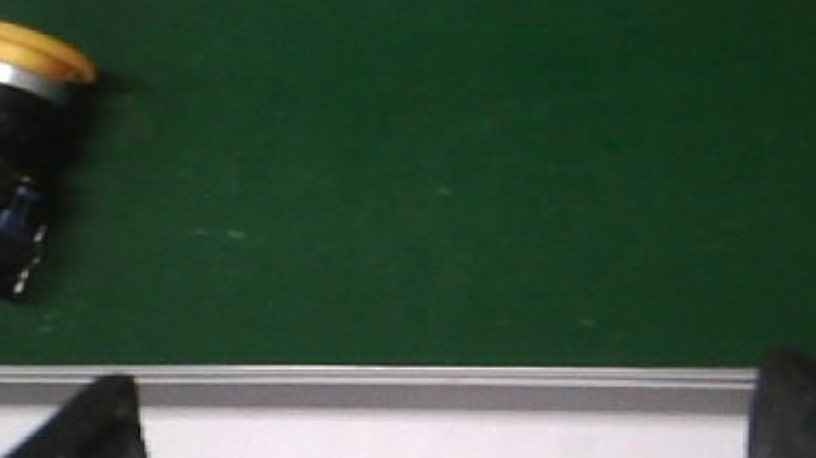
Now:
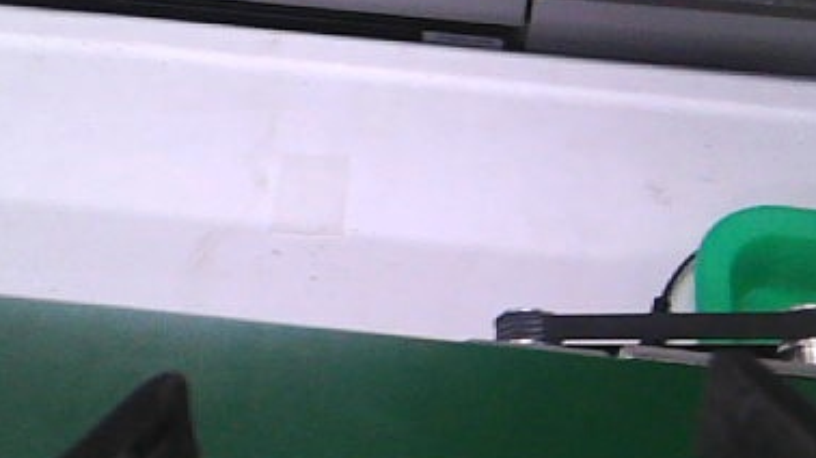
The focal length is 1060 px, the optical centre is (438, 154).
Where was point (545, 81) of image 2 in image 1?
out of view
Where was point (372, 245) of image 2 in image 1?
out of view
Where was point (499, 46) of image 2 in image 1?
out of view
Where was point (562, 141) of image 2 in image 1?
out of view
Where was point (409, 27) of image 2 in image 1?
out of view
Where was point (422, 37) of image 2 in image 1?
out of view
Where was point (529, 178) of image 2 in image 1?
out of view
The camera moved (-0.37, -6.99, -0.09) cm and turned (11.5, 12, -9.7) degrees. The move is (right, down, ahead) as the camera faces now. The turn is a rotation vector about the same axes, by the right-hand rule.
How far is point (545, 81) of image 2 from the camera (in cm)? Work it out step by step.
Same point in image 1: out of view, so can't triangulate
Depth by eye ≈ 49.2 cm
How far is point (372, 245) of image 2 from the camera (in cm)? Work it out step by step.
Same point in image 1: out of view, so can't triangulate
Depth by eye ≈ 43.5 cm
